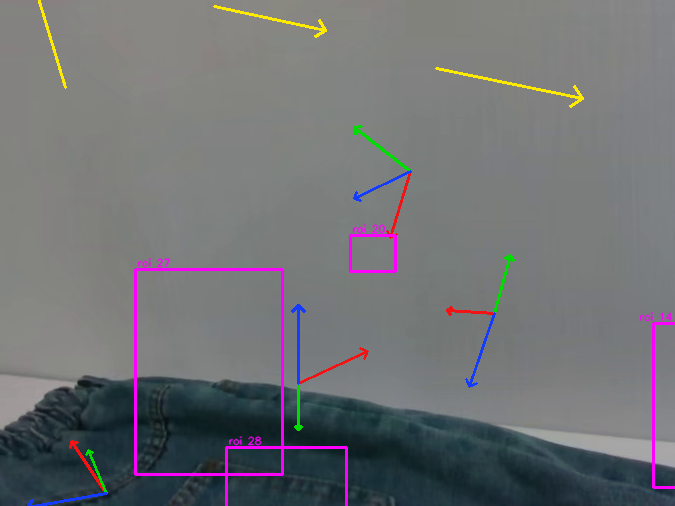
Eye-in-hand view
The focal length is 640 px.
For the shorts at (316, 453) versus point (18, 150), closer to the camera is the shorts at (316, 453).
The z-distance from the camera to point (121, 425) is 38.0 centimetres.
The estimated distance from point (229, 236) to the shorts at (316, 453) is 15.6 centimetres.
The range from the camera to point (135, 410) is 38.0 centimetres.
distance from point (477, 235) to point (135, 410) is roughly 22.5 centimetres
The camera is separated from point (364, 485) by 32.5 centimetres.
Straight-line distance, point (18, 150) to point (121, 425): 21.6 centimetres.
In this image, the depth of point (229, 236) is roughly 42.5 centimetres.
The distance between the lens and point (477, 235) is 36.7 centimetres.
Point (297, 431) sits 35.2 centimetres from the camera.
